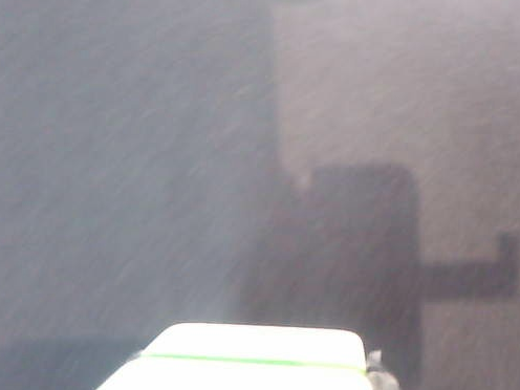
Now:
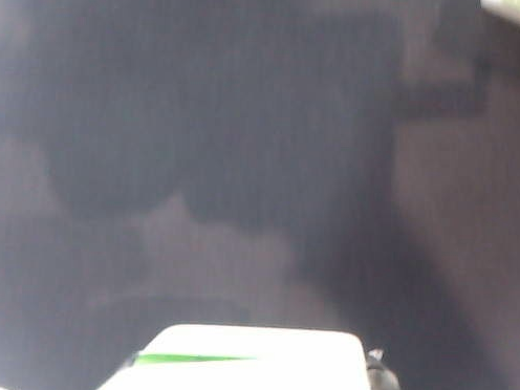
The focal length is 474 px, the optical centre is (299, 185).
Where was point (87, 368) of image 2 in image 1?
out of view
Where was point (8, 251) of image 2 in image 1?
out of view
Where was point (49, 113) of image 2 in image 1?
out of view
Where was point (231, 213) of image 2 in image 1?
out of view
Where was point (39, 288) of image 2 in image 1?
out of view
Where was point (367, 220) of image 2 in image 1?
out of view
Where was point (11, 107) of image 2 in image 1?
out of view
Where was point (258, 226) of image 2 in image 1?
out of view
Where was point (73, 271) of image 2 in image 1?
out of view
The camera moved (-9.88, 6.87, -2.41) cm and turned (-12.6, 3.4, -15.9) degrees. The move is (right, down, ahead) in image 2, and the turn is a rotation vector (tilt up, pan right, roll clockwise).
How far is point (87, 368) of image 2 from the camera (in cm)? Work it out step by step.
Same point in image 1: out of view, so can't triangulate
Depth ≈ 19.7 cm
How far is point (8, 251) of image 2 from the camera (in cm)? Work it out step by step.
Same point in image 1: out of view, so can't triangulate
Depth ≈ 17.8 cm
